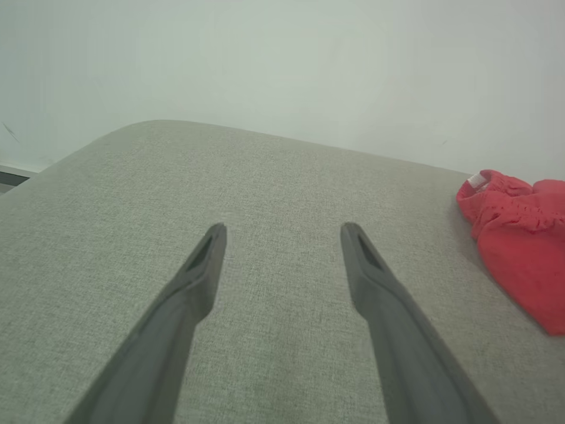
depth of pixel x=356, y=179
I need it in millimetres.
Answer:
349 mm
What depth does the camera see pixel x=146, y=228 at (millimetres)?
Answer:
239 mm
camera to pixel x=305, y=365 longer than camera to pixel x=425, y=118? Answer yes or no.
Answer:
no
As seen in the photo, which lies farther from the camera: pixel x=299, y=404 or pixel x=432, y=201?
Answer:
pixel x=432, y=201
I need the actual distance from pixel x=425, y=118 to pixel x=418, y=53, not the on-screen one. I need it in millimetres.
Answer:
119 mm
